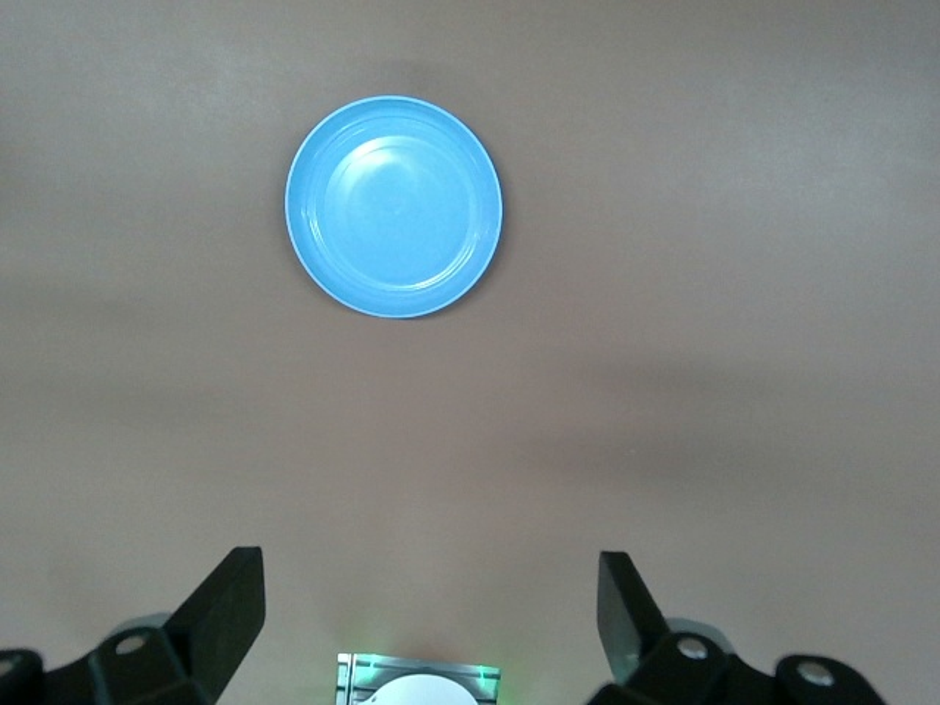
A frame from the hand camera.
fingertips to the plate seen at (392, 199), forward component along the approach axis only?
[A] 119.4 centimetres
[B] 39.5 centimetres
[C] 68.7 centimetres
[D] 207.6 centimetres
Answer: B
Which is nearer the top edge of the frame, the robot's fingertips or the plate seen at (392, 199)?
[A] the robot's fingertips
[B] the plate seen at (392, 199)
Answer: B
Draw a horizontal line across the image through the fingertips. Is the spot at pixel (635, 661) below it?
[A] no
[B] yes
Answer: B
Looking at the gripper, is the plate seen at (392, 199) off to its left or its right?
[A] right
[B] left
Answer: B
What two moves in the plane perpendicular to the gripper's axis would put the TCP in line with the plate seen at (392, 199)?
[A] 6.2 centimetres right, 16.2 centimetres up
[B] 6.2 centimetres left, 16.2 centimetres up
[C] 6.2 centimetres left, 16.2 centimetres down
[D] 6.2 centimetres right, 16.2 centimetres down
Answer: B
